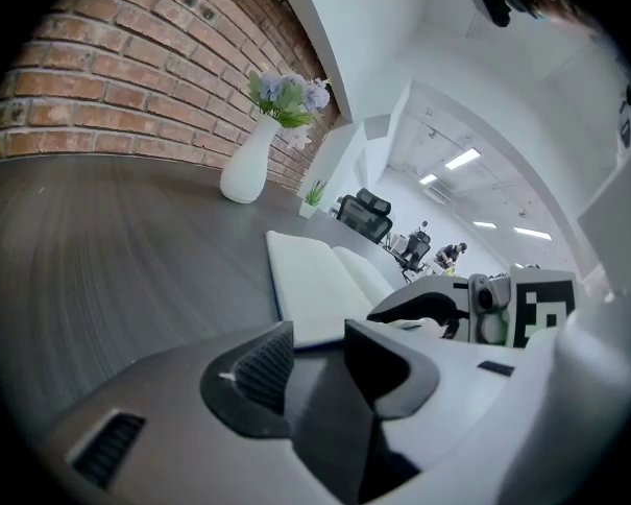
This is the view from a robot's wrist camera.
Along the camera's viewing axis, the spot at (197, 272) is 0.136 meters out.
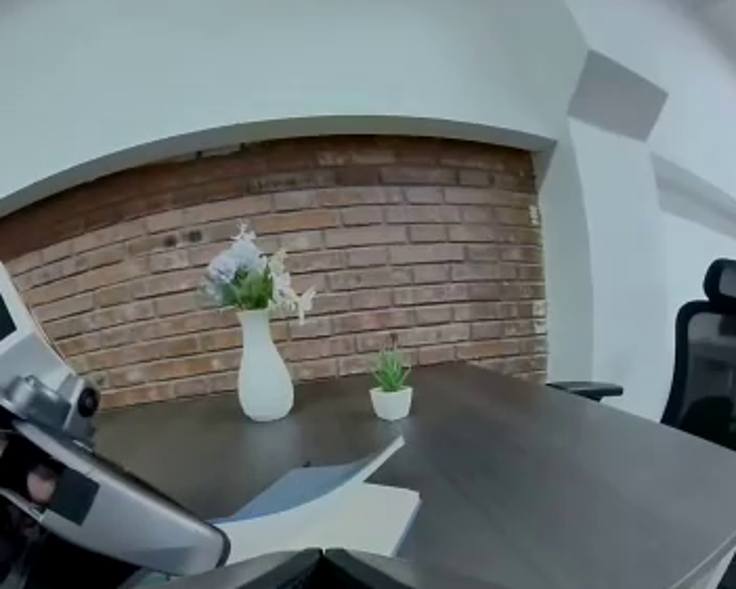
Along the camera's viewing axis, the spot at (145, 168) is 0.808 meters out.
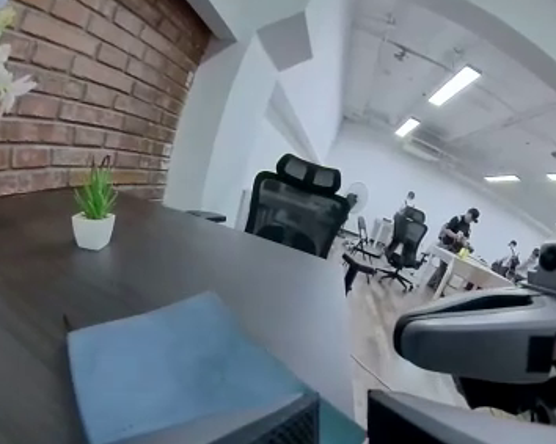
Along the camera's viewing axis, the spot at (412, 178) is 4.333 meters out.
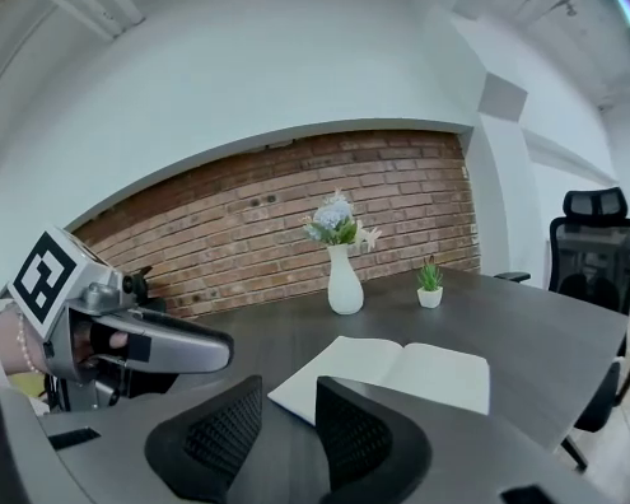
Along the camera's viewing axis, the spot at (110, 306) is 0.099 meters out.
